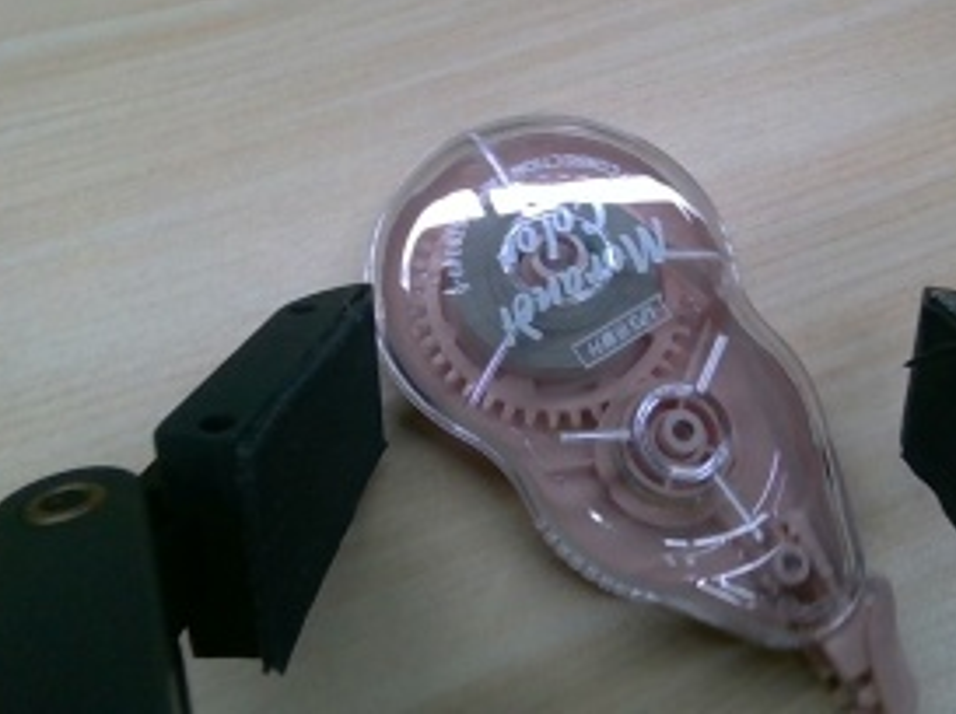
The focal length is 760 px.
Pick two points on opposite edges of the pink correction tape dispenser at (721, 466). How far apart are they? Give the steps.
Physical span: about 9.2 cm
Endpoints: (427, 159), (901, 655)
Span in the image = sqrt((901 - 427)^2 + (655 - 159)^2) = 686 px
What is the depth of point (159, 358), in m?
0.110
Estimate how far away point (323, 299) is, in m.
0.085
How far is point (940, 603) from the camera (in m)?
0.105
